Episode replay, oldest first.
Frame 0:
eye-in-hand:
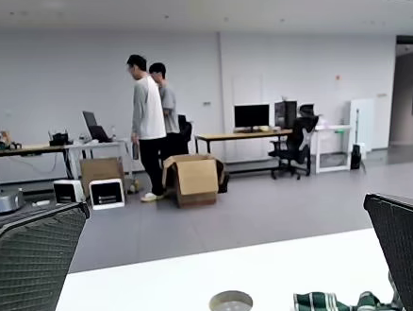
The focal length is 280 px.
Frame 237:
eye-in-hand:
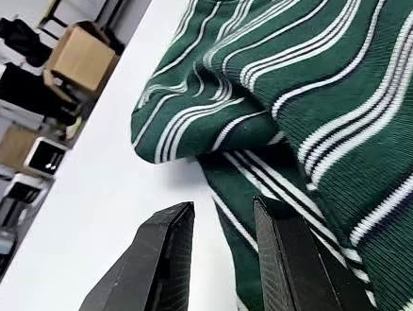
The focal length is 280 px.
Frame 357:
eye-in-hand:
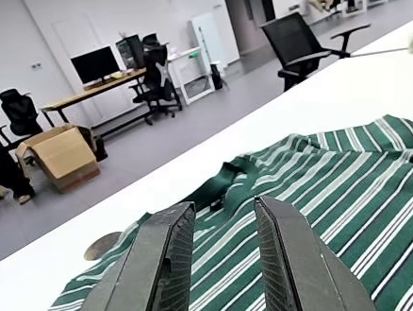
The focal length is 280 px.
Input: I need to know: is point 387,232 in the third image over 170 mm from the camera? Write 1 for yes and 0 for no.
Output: 1
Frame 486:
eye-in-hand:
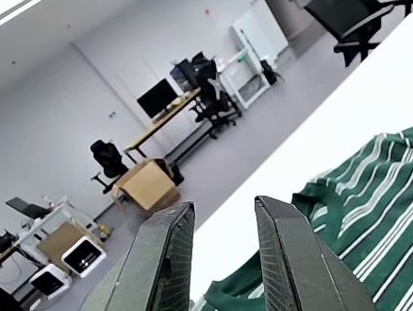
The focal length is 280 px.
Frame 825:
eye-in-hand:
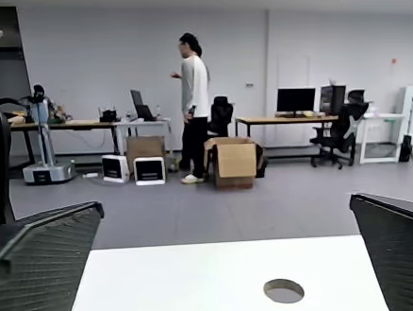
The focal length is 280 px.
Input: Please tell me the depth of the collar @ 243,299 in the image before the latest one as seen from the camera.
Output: Measured from the camera, the collar @ 243,299 in the image before the latest one is 291 mm away.
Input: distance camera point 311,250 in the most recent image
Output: The z-distance from the camera to point 311,250 in the most recent image is 433 mm.
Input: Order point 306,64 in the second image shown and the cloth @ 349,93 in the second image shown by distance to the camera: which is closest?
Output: Comparing how far point 306,64 in the second image shown and the cloth @ 349,93 in the second image shown are from the camera, the nearer is the cloth @ 349,93 in the second image shown.
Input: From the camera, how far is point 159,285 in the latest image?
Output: Point 159,285 in the latest image lies at roughly 357 mm from the camera.
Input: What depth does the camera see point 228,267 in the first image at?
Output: Relative to the camera, point 228,267 in the first image sits at a depth of 394 mm.
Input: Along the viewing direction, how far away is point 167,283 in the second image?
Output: The photo places point 167,283 in the second image at a depth of 60 mm.
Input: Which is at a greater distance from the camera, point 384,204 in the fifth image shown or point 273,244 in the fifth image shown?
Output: Between point 273,244 in the fifth image shown and point 384,204 in the fifth image shown, the one that lies farther from the camera is point 273,244 in the fifth image shown.
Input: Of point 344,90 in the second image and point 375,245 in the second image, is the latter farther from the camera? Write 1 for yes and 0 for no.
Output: 0
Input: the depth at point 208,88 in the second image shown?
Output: Measured from the camera, point 208,88 in the second image shown is 175 mm away.
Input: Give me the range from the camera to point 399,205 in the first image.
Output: From the lens, point 399,205 in the first image is about 79 mm away.
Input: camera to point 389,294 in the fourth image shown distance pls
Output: Relative to the camera, point 389,294 in the fourth image shown sits at a depth of 200 mm.
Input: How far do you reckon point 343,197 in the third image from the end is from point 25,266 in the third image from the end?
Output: Taking depth into account, point 343,197 in the third image from the end and point 25,266 in the third image from the end are 414 mm apart.
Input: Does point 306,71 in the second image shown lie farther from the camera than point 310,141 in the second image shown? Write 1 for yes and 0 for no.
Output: 1
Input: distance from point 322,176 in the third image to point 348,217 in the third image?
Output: Straight-line distance, point 322,176 in the third image to point 348,217 in the third image: 79 mm.
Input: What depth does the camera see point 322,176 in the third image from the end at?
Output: From the lens, point 322,176 in the third image from the end is about 324 mm away.
